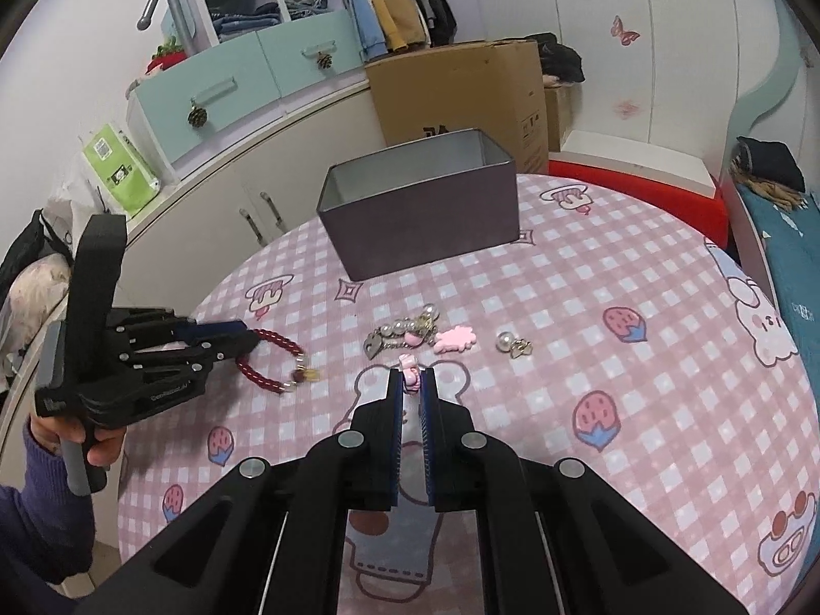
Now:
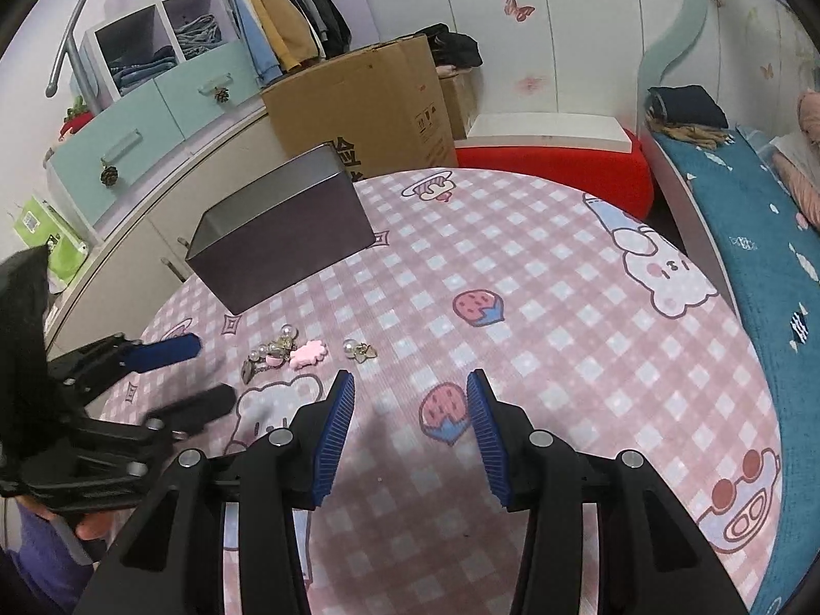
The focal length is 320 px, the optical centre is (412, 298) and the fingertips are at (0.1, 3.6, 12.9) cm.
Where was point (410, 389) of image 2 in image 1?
[565, 391]
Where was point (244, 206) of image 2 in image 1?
[374, 175]
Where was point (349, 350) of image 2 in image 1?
[507, 343]
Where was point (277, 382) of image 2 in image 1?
[413, 364]
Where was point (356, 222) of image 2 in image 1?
[507, 215]
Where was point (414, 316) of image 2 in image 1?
[567, 320]
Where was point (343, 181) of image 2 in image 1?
[508, 172]
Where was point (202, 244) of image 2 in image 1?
[330, 200]
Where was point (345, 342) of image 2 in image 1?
[503, 334]
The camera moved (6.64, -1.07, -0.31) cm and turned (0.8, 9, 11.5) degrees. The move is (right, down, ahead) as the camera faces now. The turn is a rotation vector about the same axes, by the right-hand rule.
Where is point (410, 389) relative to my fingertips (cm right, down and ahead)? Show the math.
Same point in image 1: (565, 391)
Lens distortion: too large to triangulate
Estimated depth ≈ 16.5 cm
Right of the camera ≈ -0.1 cm
Down from the camera ≈ 4.9 cm
From the fingertips = (right, down, depth) − fingertips = (-0.1, 4.9, 16.5) − (0.1, 3.6, 12.9) = (-0.2, 1.3, 3.6) cm
Between the fingers? no
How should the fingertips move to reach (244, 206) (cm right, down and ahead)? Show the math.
Same point in image 1: (374, 175)
Lens distortion: too large to triangulate
Estimated depth ≈ 27.7 cm
Right of the camera ≈ -16.6 cm
Down from the camera ≈ -9.1 cm
From the fingertips = (right, down, depth) − fingertips = (-16.6, -9.1, 27.7) − (0.1, 3.6, 12.9) = (-16.7, -12.7, 14.8) cm
Between the fingers? no
